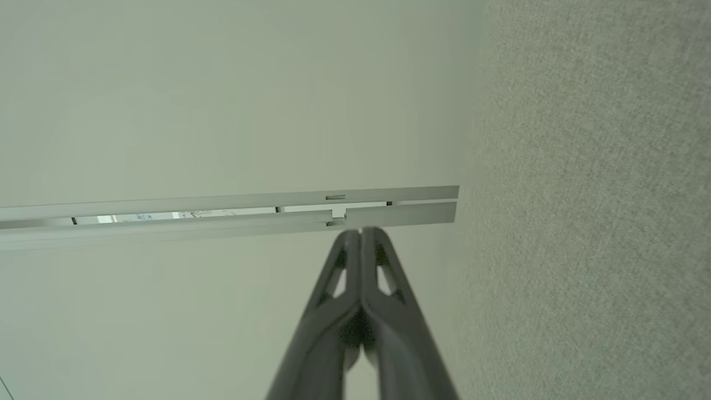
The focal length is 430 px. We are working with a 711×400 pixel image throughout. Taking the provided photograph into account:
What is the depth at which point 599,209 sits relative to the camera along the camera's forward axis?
19.6 cm

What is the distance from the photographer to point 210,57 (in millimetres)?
637

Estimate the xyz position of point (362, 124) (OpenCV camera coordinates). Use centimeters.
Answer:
(1.1, -12.4, 70.7)

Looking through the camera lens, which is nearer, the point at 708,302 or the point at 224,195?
the point at 708,302

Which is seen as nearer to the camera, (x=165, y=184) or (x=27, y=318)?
(x=165, y=184)

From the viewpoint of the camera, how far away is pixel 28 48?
607 millimetres

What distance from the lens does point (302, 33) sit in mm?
629

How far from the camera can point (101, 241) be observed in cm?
74.3

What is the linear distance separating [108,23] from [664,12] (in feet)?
2.205

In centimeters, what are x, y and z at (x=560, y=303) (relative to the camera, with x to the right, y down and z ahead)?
(10.9, 5.5, 22.8)

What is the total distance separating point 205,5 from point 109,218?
40.1 cm

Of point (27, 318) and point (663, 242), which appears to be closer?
point (663, 242)

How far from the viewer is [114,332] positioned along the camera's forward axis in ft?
2.752

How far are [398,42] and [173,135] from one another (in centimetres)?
38.6

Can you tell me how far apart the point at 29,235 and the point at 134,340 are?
11.51 inches

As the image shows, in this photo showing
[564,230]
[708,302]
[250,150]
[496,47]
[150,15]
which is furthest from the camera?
[250,150]

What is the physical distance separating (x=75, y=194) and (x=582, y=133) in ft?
2.596

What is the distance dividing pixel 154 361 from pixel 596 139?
3.105ft

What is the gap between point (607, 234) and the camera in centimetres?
19.0

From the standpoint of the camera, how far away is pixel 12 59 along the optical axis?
0.614m

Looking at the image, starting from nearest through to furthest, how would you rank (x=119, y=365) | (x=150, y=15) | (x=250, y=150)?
(x=150, y=15)
(x=250, y=150)
(x=119, y=365)

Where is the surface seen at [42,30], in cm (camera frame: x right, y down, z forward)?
(-45.2, -24.5, 59.9)

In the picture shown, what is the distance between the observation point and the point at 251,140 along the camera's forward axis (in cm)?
70.5
